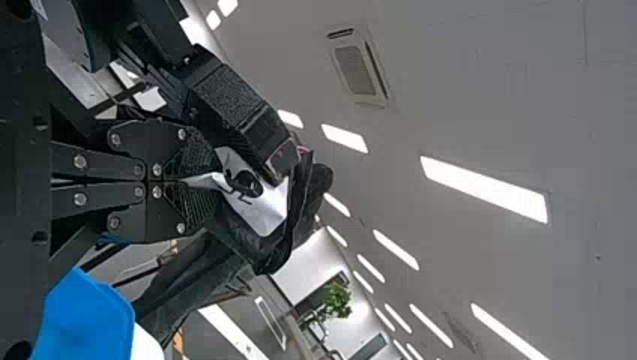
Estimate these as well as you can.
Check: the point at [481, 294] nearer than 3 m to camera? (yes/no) No
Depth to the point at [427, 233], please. Somewhere near 4.29 m.
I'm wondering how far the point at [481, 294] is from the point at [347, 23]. roughly 3.46 m
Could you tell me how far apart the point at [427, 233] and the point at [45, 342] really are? Looks like 4.24 m.
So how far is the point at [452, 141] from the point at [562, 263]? It comes to 1.24 m.
